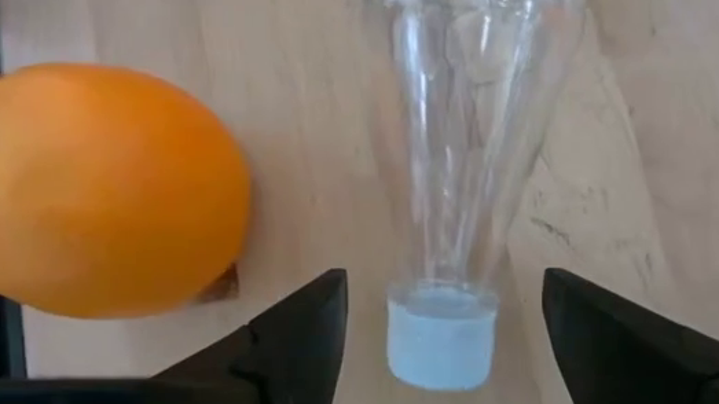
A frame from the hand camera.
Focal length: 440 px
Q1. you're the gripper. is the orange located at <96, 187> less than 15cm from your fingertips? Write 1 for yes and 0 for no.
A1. 1

